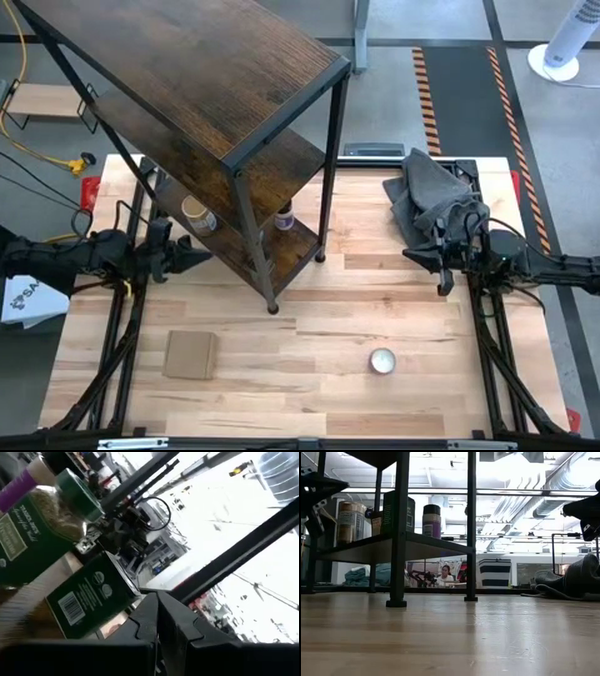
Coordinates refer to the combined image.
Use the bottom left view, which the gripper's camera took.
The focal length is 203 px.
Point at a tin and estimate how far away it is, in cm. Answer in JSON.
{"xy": [93, 596], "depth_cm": 19.5}
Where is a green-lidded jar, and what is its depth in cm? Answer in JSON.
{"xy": [28, 533], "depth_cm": 14.7}
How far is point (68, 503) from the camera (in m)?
0.153
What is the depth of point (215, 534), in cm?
450.3
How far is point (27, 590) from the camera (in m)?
0.199
